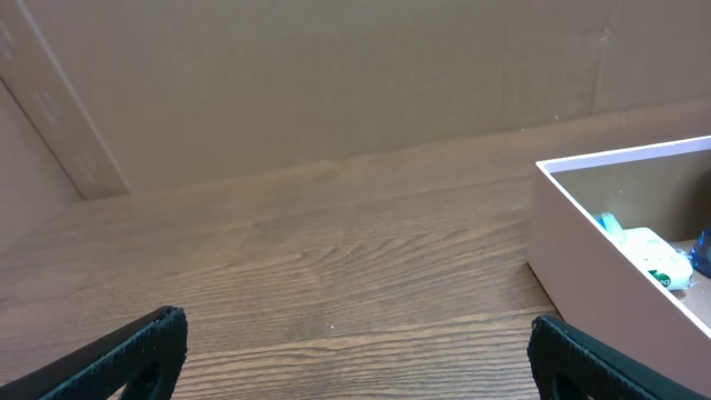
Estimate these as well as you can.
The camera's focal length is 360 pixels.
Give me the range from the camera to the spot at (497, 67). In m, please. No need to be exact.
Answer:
Roughly 0.55 metres
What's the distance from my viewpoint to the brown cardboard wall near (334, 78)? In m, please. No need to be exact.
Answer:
Roughly 0.55 metres
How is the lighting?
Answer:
Fairly even and soft
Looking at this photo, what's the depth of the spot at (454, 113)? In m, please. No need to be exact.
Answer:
Roughly 0.58 metres
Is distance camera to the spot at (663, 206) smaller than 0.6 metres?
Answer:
Yes
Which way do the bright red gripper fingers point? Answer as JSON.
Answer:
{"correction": "The gripper fingers are black, not bright red.", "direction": "up and inward from the bottom corners"}
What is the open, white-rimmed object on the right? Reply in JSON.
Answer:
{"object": "box"}
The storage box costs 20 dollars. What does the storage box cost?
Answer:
The storage box costs 20 dollars.
